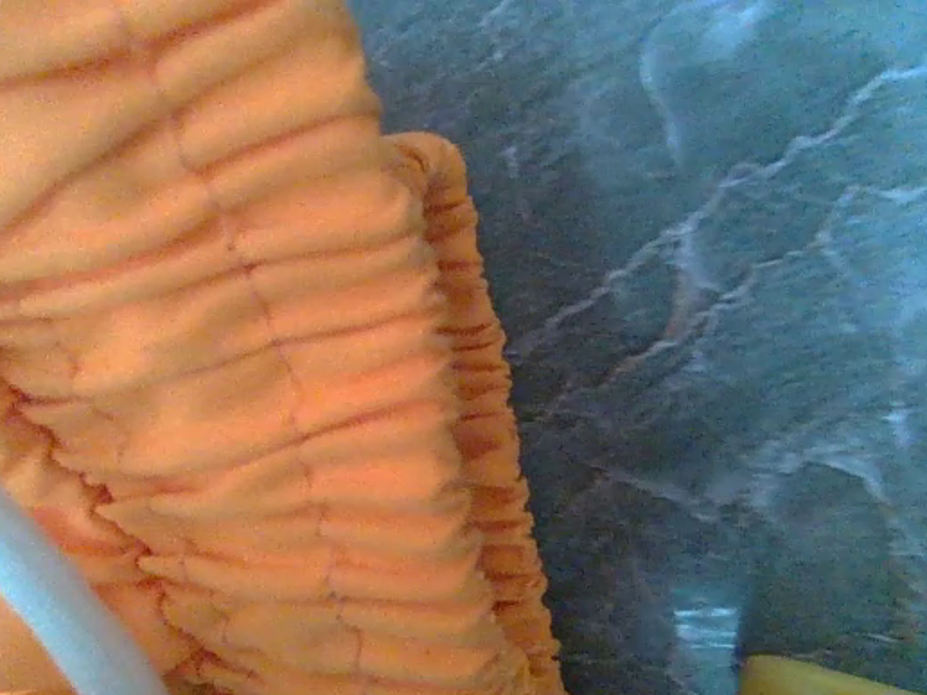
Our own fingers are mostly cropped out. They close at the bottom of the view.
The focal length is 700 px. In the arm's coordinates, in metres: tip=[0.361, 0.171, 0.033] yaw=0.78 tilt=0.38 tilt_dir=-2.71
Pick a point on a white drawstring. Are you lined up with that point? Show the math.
White drawstring: at (54, 611)
Spot straight below the gripper: (475, 689)
Offset right in the image ≈ -0.030 m
Offset up in the image ≈ 0.025 m
Image right, in the arm's axes = (cos(yaw), sin(yaw)) = (cos(0.78), sin(0.78)) = (0.711, 0.703)
Image up, in the arm's axes = (-sin(yaw), cos(yaw)) = (-0.703, 0.711)
Move = offset right · image right + offset up · image up = -0.030 · (0.711, 0.703) + 0.025 · (-0.703, 0.711) = (-0.039, -0.003) m
Target = tip + move = (0.361, 0.171) + (-0.039, -0.003) = (0.322, 0.168) m
Length of the move = √((-0.039)² + (-0.003)²) = 0.039 m
Lined up (within 0.02 m)? 0.039 ≥ 0.02, so no
